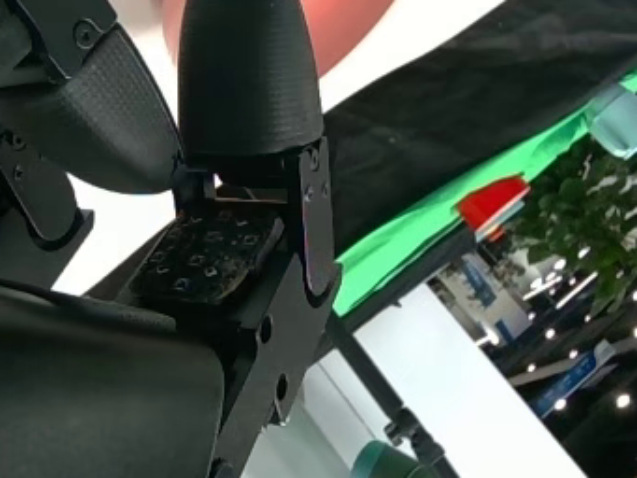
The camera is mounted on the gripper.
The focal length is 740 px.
1. Can you tell how far the point at (x=544, y=60) is from the camera (centimeters)?
100 cm
2. Let me know the depth of the point at (x=580, y=415). Give it in centimeters.
601 cm
3. Distance of the point at (x=634, y=101) relative to the point at (x=580, y=415) (centimeters)?
540 cm
